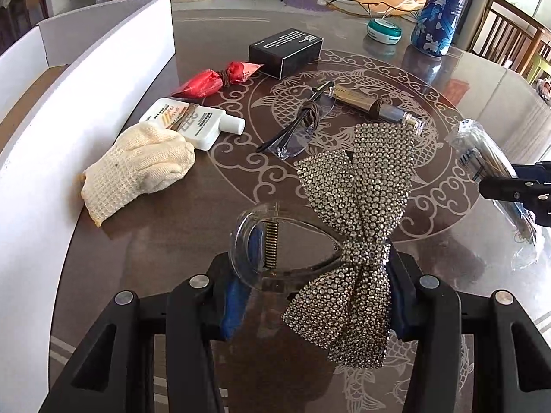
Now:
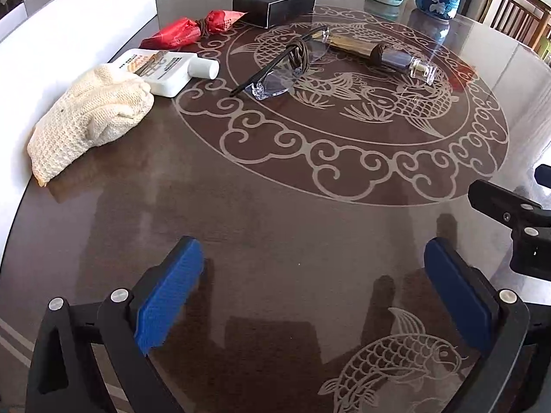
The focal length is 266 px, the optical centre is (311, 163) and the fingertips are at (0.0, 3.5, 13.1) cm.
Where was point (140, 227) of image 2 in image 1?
[186, 260]
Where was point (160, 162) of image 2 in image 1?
[203, 208]
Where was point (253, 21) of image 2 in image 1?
[267, 71]
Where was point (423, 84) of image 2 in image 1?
[413, 135]
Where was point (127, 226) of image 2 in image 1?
[174, 260]
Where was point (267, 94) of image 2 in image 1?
[289, 154]
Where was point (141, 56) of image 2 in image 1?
[173, 107]
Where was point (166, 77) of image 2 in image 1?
[203, 135]
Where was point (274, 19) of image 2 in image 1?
[286, 72]
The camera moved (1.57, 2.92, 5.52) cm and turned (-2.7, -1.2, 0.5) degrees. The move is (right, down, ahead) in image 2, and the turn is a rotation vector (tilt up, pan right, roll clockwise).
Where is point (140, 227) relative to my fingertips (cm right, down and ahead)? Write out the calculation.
Match in image 1: (186, 260)
Lens distortion: too large to triangulate
Estimated depth ≈ 12.2 cm
Right of the camera ≈ -9.5 cm
Down from the camera ≈ 3.5 cm
Offset = (right, down, depth) - fingertips = (-9.5, 3.5, 12.2) - (0.0, 3.5, 13.1) = (-9.5, 0.0, -0.9) cm
Is that point where the fingertips would close? no
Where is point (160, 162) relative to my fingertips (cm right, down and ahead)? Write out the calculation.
Match in image 1: (203, 208)
Lens distortion: too large to triangulate
Estimated depth ≈ 15.0 cm
Right of the camera ≈ -9.5 cm
Down from the camera ≈ -0.1 cm
Offset = (right, down, depth) - fingertips = (-9.5, -0.1, 15.0) - (0.0, 3.5, 13.1) = (-9.5, -3.6, 1.9) cm
Is that point where the fingertips would close? no
